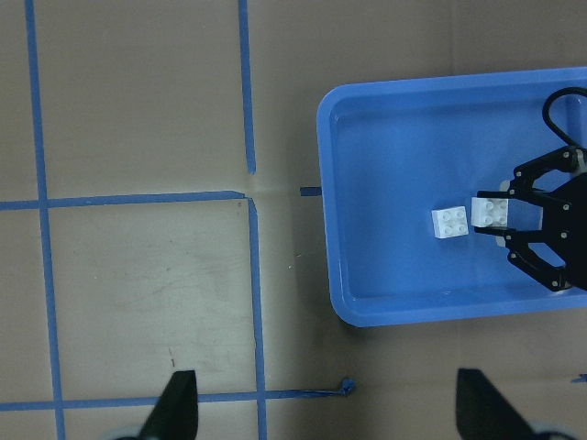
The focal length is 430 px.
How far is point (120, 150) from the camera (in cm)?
49.1
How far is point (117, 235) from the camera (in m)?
0.497
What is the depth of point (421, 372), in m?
0.511
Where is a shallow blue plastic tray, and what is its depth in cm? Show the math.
Position in the image: (410, 147)
Edges: (450, 77), (468, 318)
Apparent size = sqrt((468 - 450)^2 + (318 - 77)^2) = 242 px
Actual size: about 26.8 cm
Distance = focal length * actual size / apparent size = 430 * 26.8 / 242 = 47.6 cm
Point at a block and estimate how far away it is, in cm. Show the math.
Position in the image: (449, 220)
Edges: (434, 225), (466, 220)
Apparent size = sqrt((466 - 434)^2 + (225 - 220)^2) = 32 px
Actual size: about 3.6 cm
Distance = focal length * actual size / apparent size = 430 * 3.6 / 32 = 48.4 cm
